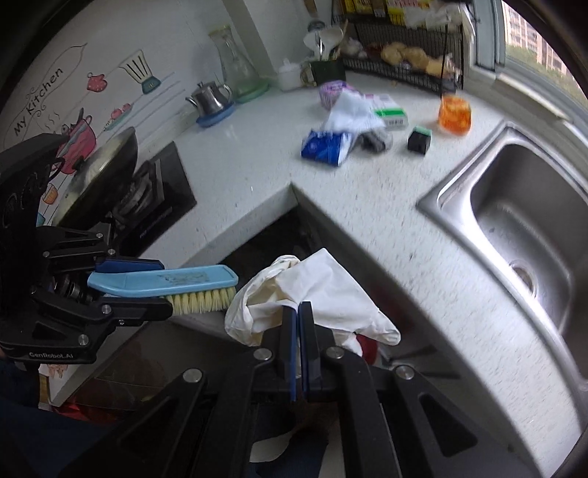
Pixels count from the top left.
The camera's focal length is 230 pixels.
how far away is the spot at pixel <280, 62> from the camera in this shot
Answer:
49.3 centimetres
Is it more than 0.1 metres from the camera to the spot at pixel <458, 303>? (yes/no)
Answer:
yes
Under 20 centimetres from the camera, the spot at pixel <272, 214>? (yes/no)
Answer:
no
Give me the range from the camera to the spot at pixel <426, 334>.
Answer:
20.0 centimetres
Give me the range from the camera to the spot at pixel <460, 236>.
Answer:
19.8 centimetres
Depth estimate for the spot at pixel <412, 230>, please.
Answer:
22.4 centimetres
